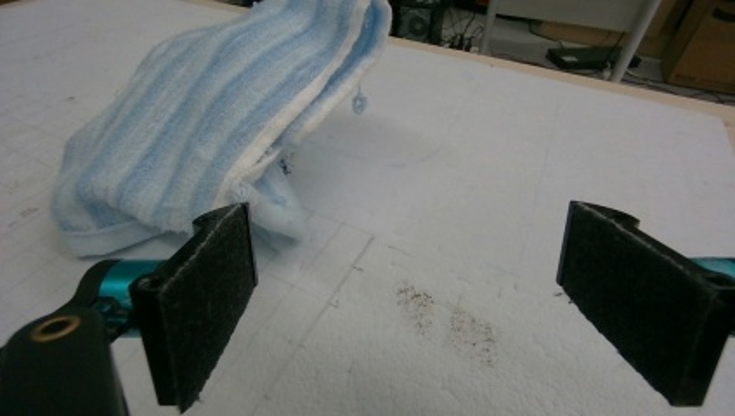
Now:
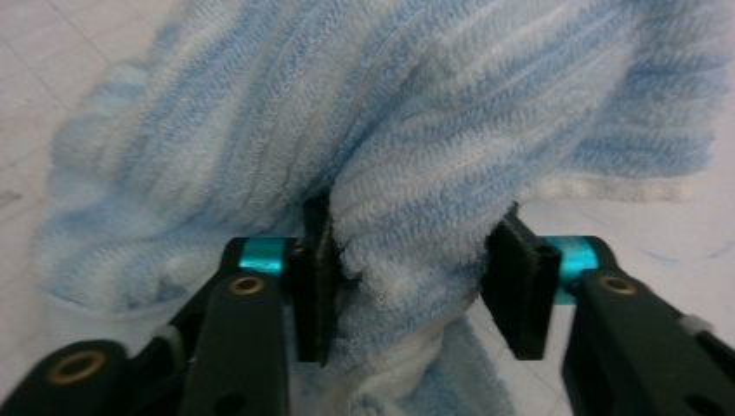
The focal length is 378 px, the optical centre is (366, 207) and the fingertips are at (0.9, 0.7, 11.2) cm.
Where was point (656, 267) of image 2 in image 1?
[392, 171]
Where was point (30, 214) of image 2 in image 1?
[44, 213]
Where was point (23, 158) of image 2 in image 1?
[36, 194]
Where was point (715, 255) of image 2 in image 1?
[423, 159]
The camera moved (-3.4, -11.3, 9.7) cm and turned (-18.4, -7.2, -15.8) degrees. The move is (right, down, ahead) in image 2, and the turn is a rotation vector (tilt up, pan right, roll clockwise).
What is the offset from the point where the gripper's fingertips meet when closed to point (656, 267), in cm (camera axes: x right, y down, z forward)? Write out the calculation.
Same point in image 1: (392, 171)
Lens distortion: small
With the camera's turn undone = (392, 171) rotated by (18.4, 7.2, 15.8) degrees = (472, 56)
Shift in y = 56 - 267 = -211 px
Pixels from centre = 56 - 207 = -151 px
Depth = (focal length * move down - pixels from centre * move ahead) / shift = (378 * (-11.3) - (-151) * 9.7) / (-211) = (-4271.4 - (-1464.7)) / (-211) = -2806.7 / (-211) = 13.3 cm
Right of the camera = (x - centre x) * depth / focal length = (656 - 366) * 13.3 / 378 = 10.2 cm
Down from the camera = (y - centre y) * depth / focal length = (267 - 207) * 13.3 / 378 = 2.1 cm
Offset = (right, down, depth) - fingertips = (10.2, 2.1, 13.3) - (0.9, 0.7, 11.2) = (9.3, 1.4, 2.1) cm
Would the fingertips close on that exact spot? no
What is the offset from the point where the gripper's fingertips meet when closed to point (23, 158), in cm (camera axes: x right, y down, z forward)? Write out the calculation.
Same point in image 1: (36, 194)
Lens distortion: small
With the camera's turn undone = (36, 194) rotated by (18.4, 7.2, 15.8) degrees = (116, -11)
Shift in y = -11 - 158 = -169 px
Pixels from centre = -11 - 207 = -218 px
Depth = (focal length * move down - pixels from centre * move ahead) / shift = (378 * (-11.3) - (-218) * 9.7) / (-169) = (-4271.4 - (-2114.6)) / (-169) = -2156.8 / (-169) = 12.8 cm
Right of the camera = (x - centre x) * depth / focal length = (23 - 366) * 12.8 / 378 = -11.6 cm
Down from the camera = (y - centre y) * depth / focal length = (158 - 207) * 12.8 / 378 = -1.7 cm
Offset = (right, down, depth) - fingertips = (-11.6, -1.7, 12.8) - (0.9, 0.7, 11.2) = (-12.5, -2.4, 1.6) cm
Would the fingertips close on that exact spot? no
